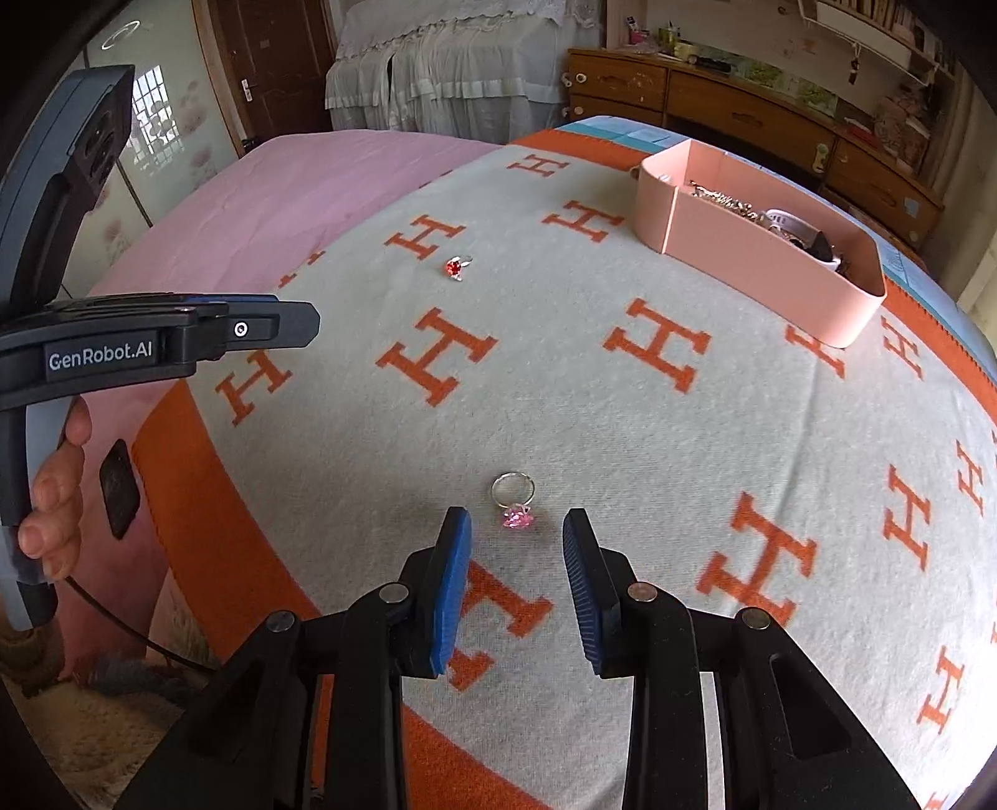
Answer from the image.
If the robot picked up the pink tray near column 683, row 226, it would carry it to the jewelry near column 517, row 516 by moving it to the left in the frame.
The way the pink tray near column 683, row 226 must go, vertically in the frame, to land at the jewelry is down.
